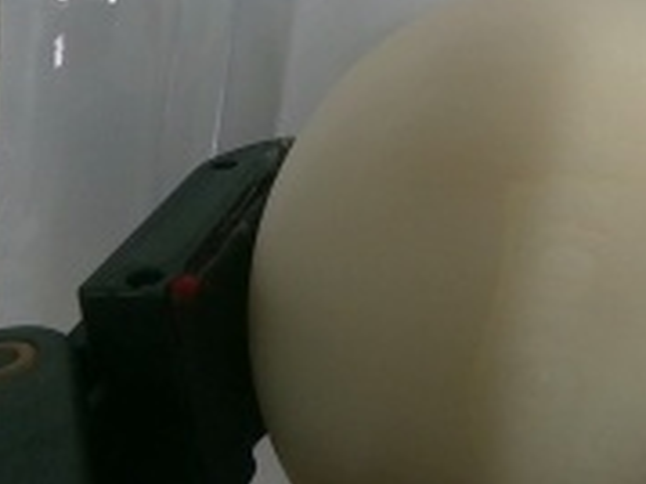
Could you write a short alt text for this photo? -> A dark robotic gripper finger with a red dot sits against a smooth, rounded cream-coloured object, with a grey background behind.
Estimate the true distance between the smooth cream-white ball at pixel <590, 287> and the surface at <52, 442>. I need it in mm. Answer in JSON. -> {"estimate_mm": 44}
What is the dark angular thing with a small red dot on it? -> A gripper finger
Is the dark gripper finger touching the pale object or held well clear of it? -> It appears to be resting right up against the pale object's side.
